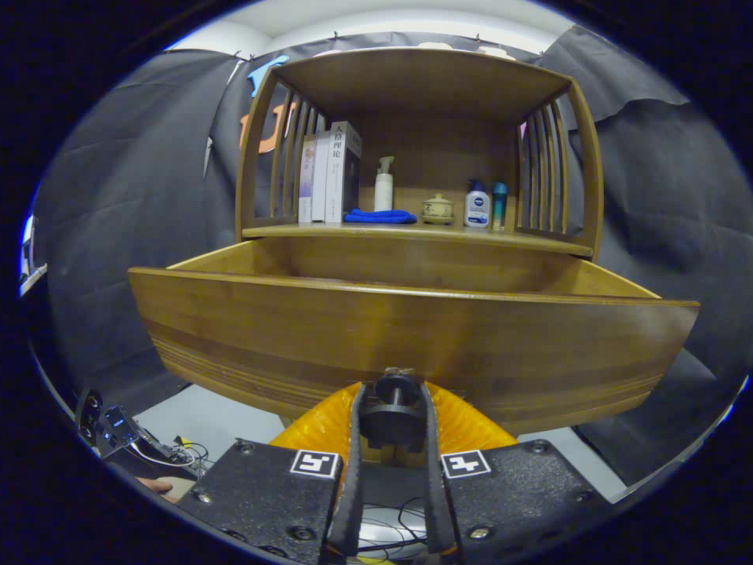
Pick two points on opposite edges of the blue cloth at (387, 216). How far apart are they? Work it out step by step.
Physical size ~ 14.7 cm
Endpoints: (347, 215), (416, 217)
Size in pixels = sqrt((416 - 347)**2 + (217 - 215)**2) = 69 px
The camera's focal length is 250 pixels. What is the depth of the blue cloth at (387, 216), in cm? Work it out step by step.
Depth = focal length * physical size / size in pixels = 250 * 14.7 / 69 = 53.3 cm
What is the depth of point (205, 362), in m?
0.165
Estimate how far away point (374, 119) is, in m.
0.557
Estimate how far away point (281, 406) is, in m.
0.173
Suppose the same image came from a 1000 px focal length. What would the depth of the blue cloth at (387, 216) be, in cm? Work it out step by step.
Depth = focal length * physical size / size in pixels = 1000 * 14.7 / 69 = 213.0 cm
